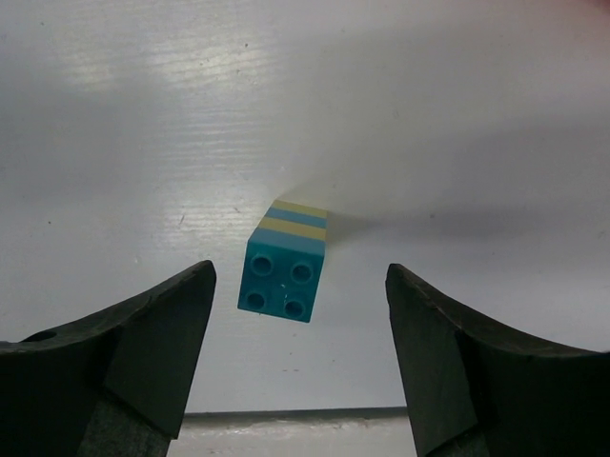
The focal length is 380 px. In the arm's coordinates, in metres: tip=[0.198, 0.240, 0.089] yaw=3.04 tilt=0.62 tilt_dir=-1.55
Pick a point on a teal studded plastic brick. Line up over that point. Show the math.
Teal studded plastic brick: pixel (287, 245)
Spot straight below the gripper: (299, 272)
Offset right in the image: about -0.006 m
Offset up in the image: about 0.009 m
Image right, in the arm's axes = (cos(yaw), sin(yaw)) = (cos(3.04), sin(3.04)) = (-0.995, 0.101)
Image up, in the arm's axes = (-sin(yaw), cos(yaw)) = (-0.101, -0.995)
Move = offset right * image right + offset up * image up = -0.006 * (-0.995, 0.101) + 0.009 * (-0.101, -0.995) = (0.005, -0.010) m
New position = tip + move = (0.198, 0.240) + (0.005, -0.010) = (0.203, 0.230) m
Length of the move = sqrt(0.005^2 + (-0.010)^2) = 0.011 m
Already lined up (within 0.02 m)? 0.011 < 0.02, so yes
